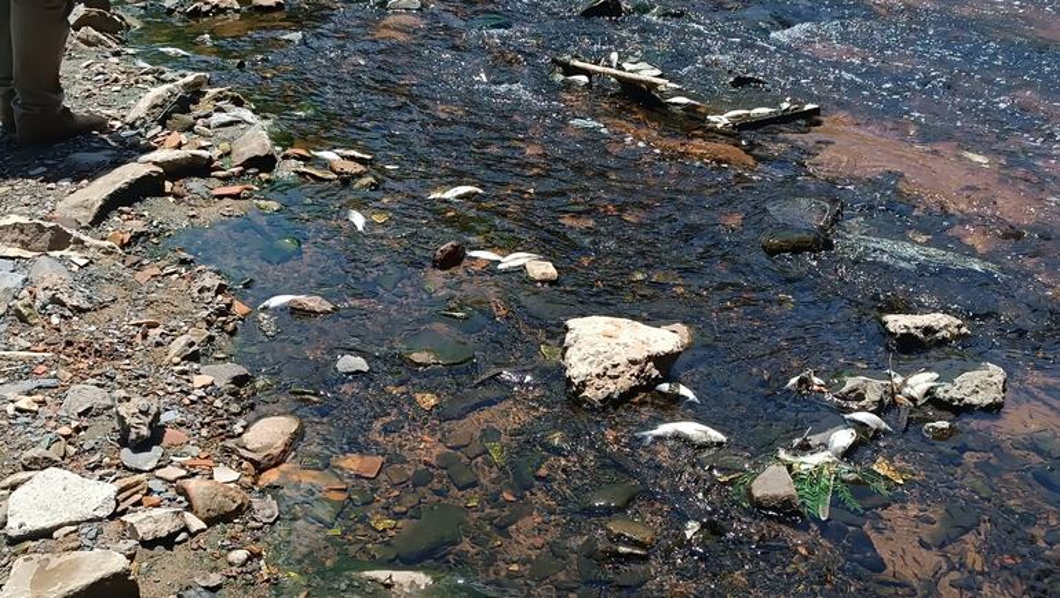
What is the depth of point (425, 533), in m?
3.711
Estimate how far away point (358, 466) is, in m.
4.023
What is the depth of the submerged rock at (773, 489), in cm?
389.4
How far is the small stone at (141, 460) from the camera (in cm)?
375.4
